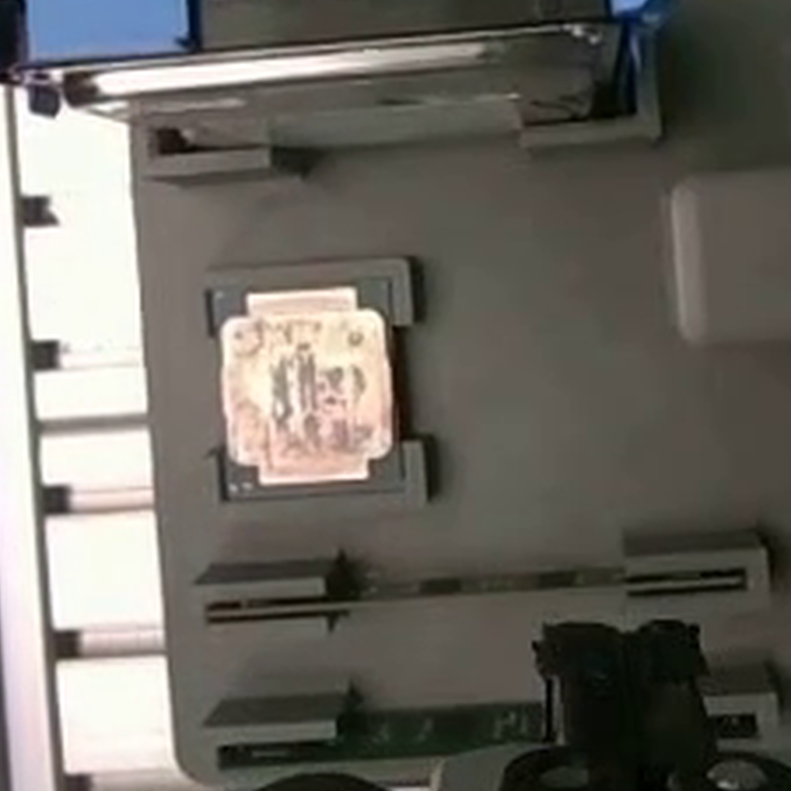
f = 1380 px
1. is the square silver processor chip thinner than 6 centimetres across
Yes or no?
Yes.
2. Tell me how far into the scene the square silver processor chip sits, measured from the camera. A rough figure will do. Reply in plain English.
Roughly 35 centimetres.
